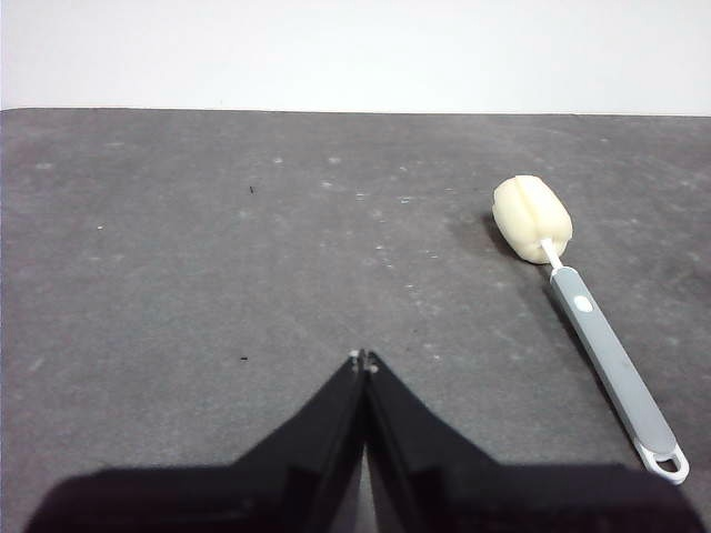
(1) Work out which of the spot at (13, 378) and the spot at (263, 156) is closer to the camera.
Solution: Closer: the spot at (13, 378)
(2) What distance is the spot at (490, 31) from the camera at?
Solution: Approximately 71.9 centimeters.
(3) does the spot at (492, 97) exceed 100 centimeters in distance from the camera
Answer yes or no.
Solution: no
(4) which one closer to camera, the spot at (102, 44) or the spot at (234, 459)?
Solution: The spot at (234, 459) is closer.
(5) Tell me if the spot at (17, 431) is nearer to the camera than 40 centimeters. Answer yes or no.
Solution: yes
